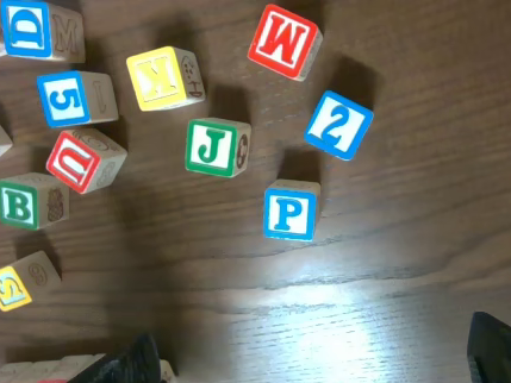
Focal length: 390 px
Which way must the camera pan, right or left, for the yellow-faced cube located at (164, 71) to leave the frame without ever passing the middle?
Right

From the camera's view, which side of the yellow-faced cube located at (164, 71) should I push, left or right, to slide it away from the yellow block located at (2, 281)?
Left

